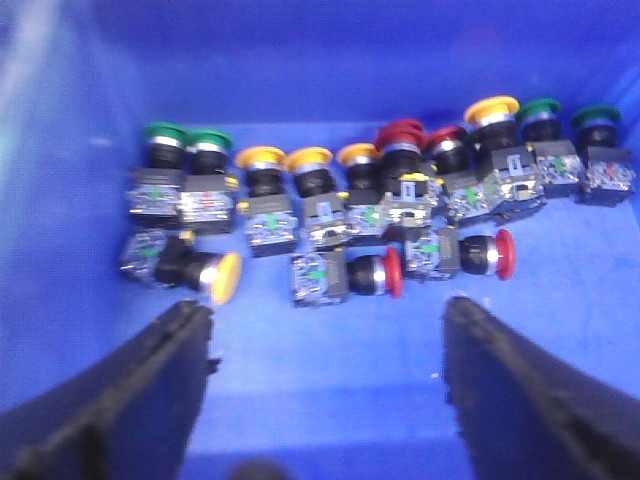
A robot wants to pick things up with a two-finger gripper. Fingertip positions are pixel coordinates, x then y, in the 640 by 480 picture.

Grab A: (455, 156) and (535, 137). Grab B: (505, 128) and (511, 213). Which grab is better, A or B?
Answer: A

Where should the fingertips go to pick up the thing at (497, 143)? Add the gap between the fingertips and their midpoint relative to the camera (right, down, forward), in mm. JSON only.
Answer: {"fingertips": [[467, 161], [534, 151]], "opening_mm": 53, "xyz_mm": [134, -47, 369]}

